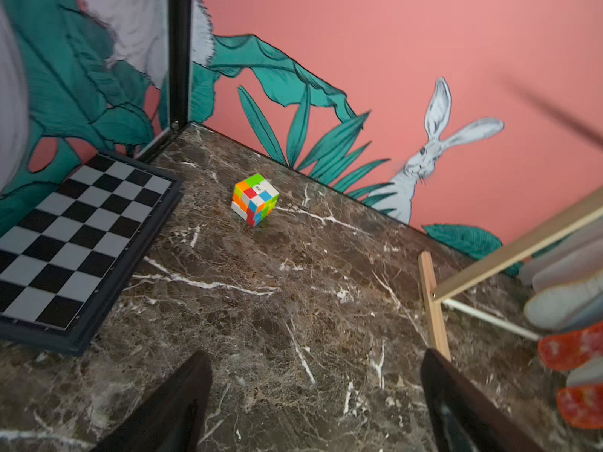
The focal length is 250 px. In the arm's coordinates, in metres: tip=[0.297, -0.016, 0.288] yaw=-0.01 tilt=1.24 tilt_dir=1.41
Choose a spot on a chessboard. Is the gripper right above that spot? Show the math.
Chessboard: at (39, 289)
Going straight down, the gripper lands at: (214, 433)
Error right in the picture ~ -0.208 m
Error up in the picture ~ 0.102 m
Picture right, in the arm's axes = (cos(yaw), sin(yaw)) = (cos(-0.01), sin(-0.01)) = (1.000, -0.010)
Picture up, in the arm's axes = (-sin(yaw), cos(yaw)) = (0.010, 1.000)
Move = error right * picture right + error up * picture up = -0.208 * (1.000, -0.010) + 0.102 * (0.010, 1.000) = (-0.207, 0.104) m
Target = tip + move = (0.297, -0.016) + (-0.207, 0.104) = (0.090, 0.088) m
Length of the move = sqrt((-0.207)**2 + 0.104**2) = 0.232 m
Lined up (within 0.02 m)? 0.232 >= 0.02, so no
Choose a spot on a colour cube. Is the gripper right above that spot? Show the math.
Colour cube: at (255, 196)
Going straight down, the gripper lands at: (214, 433)
Error right in the picture ~ -0.014 m, after correcting for the viewing angle (in raw pixels, the point is right of the landing spot)
Error up in the picture ~ 0.289 m
Picture right, in the arm's axes = (cos(yaw), sin(yaw)) = (cos(-0.01), sin(-0.01)) = (1.000, -0.010)
Picture up, in the arm's axes = (-sin(yaw), cos(yaw)) = (0.010, 1.000)
Move = error right * picture right + error up * picture up = -0.014 * (1.000, -0.010) + 0.289 * (0.010, 1.000) = (-0.011, 0.289) m
Target = tip + move = (0.297, -0.016) + (-0.011, 0.289) = (0.286, 0.273) m
Length of the move = sqrt((-0.011)**2 + 0.289**2) = 0.289 m
Lined up (within 0.02 m)? 0.289 >= 0.02, so no
